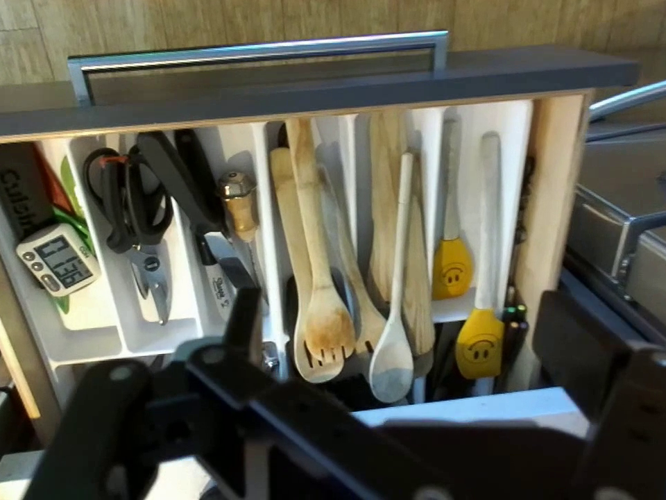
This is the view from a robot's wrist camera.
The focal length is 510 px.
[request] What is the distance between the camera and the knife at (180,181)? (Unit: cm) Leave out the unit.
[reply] 49.9
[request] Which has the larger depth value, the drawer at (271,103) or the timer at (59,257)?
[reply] timer
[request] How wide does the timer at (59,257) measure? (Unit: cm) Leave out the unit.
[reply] 6.4
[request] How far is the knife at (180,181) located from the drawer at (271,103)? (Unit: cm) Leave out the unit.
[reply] 13.1
